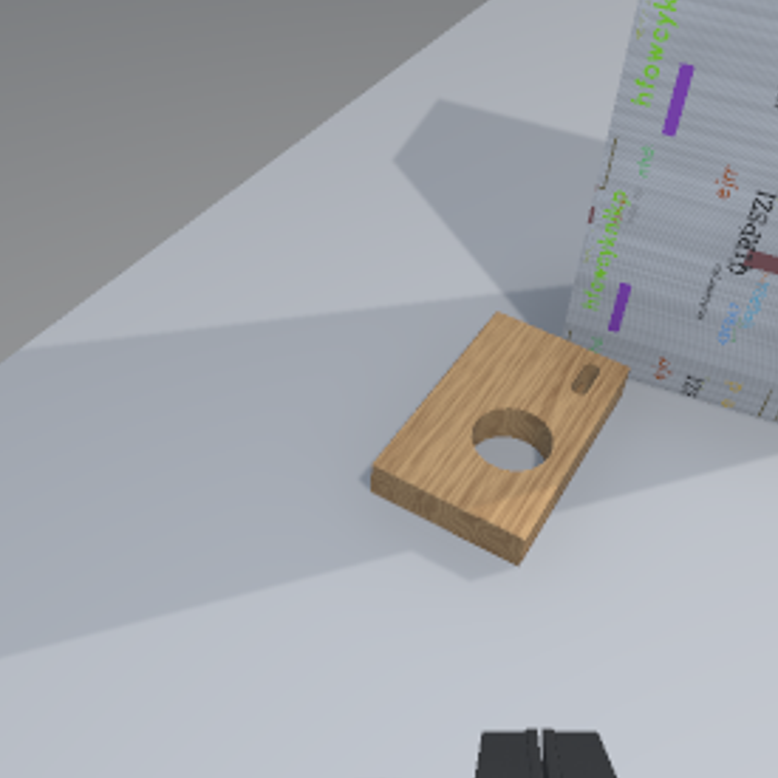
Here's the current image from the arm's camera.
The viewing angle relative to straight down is 43°.
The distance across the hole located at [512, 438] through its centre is 2.6 cm.
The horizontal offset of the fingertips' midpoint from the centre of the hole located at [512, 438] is 12.8 cm.
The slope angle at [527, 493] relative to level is 1°.
